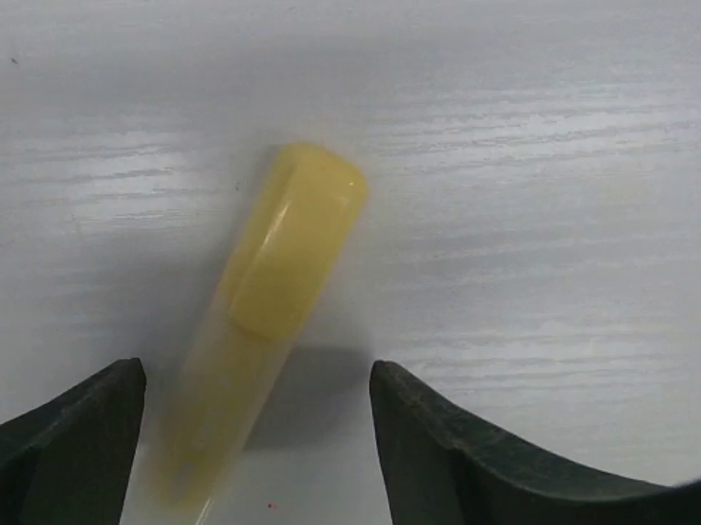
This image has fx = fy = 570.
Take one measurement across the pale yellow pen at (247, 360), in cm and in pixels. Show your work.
Actual span ~ 2.3 cm
Edge pixels: (196, 336), (277, 374)
Span in the image = sqrt((277 - 196)**2 + (374 - 336)**2) = 89 px
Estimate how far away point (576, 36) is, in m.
0.134
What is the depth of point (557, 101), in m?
0.137
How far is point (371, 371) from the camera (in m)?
0.151
